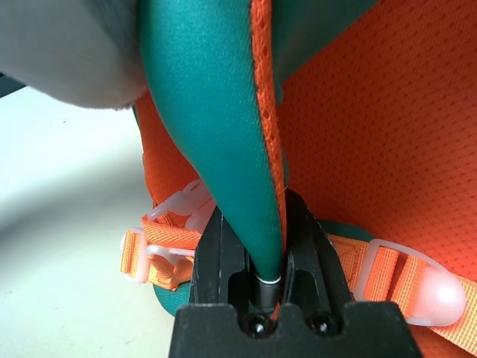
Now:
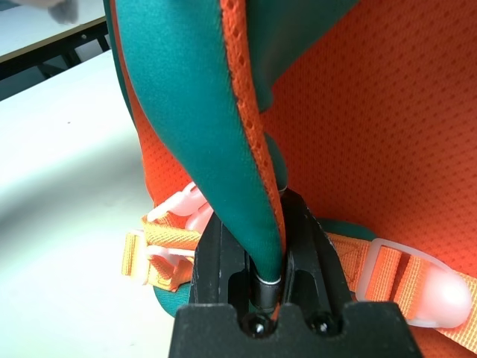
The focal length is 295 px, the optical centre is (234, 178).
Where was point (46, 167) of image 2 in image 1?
[45, 174]
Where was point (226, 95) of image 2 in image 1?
moved
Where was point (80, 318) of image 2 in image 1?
[80, 318]
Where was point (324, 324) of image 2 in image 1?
on the gripper
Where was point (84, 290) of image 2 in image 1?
[84, 292]
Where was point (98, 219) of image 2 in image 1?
[97, 223]
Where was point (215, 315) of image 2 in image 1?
on the gripper
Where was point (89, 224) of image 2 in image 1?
[87, 228]
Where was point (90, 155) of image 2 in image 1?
[88, 161]
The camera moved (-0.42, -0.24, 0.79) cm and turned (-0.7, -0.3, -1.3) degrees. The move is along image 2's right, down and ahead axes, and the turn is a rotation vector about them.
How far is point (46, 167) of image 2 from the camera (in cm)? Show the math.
In image 1: (45, 174)
Lens distortion: small
Corrected for the turn = (45, 174) rotated by (0.7, 0.3, 1.3) degrees = (47, 166)
Shift in x = 47 - 46 = 1 px, too small to triangulate
Depth ≈ 41.4 cm
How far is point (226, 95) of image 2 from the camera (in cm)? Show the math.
In image 1: it moved, so can't triangulate
Depth ≈ 6.1 cm
